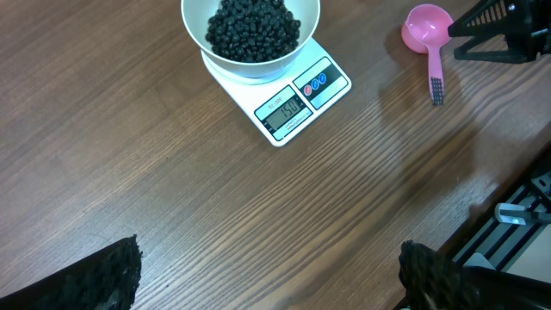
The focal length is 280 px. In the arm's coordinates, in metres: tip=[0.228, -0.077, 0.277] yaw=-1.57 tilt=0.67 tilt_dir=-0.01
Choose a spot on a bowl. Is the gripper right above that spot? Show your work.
Bowl: pixel (203, 12)
Spot straight below the gripper: (272, 226)
Error right in the picture ≈ -0.098 m
Error up in the picture ≈ 0.280 m
Picture right, in the arm's axes = (cos(yaw), sin(yaw)) = (cos(-1.57), sin(-1.57)) = (0.001, -1.000)
Picture up, in the arm's axes = (-sin(yaw), cos(yaw)) = (1.000, 0.001)
Move = error right × picture right + error up × picture up = -0.098 × (0.001, -1.000) + 0.280 × (1.000, 0.001) = (0.280, 0.098) m
Target = tip + move = (0.228, -0.077) + (0.280, 0.098) = (0.508, 0.021) m
Distance to move = √(0.280² + 0.098²) = 0.297 m
Lined up (within 0.02 m)? 0.297 ≥ 0.02, so no
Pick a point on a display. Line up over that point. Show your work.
Display: pixel (289, 108)
Spot straight below the gripper: (272, 226)
Error right in the picture ≈ 0.021 m
Error up in the picture ≈ 0.163 m
Picture right, in the arm's axes = (cos(yaw), sin(yaw)) = (cos(-1.57), sin(-1.57)) = (0.001, -1.000)
Picture up, in the arm's axes = (-sin(yaw), cos(yaw)) = (1.000, 0.001)
Move = error right × picture right + error up × picture up = 0.021 × (0.001, -1.000) + 0.163 × (1.000, 0.001) = (0.163, -0.021) m
Target = tip + move = (0.228, -0.077) + (0.163, -0.021) = (0.391, -0.098) m
Distance to move = √(0.163² + (-0.021)²) = 0.164 m
Lined up to begin with (within 0.02 m)? 0.164 ≥ 0.02, so no
